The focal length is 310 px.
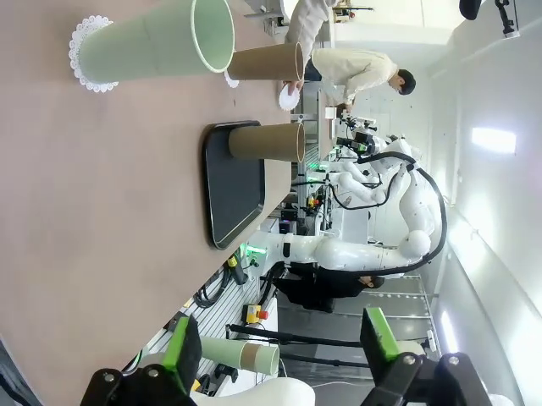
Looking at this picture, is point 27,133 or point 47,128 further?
point 47,128

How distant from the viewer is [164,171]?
0.451 meters

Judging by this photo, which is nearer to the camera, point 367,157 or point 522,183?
point 367,157

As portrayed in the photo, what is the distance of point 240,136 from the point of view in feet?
2.128

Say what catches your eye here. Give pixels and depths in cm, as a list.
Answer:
- green cup (161,46): 22.8 cm

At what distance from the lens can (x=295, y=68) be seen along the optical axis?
0.579m

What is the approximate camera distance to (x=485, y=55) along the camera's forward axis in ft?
7.180

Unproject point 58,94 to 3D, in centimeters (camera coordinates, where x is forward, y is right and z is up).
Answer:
(24.7, -21.9, 11.4)

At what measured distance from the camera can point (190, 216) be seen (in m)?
0.538

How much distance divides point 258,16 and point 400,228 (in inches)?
202.15

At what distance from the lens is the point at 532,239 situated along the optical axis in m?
1.640

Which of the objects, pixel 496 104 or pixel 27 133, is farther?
pixel 496 104

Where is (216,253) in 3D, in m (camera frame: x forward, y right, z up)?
(0.645, -0.114, -0.105)

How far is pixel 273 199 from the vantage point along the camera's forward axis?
1.035 meters

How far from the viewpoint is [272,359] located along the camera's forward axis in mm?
759

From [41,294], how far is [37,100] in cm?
19.6

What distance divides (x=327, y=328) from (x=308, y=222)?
6.988 ft

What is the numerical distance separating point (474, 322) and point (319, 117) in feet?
8.629
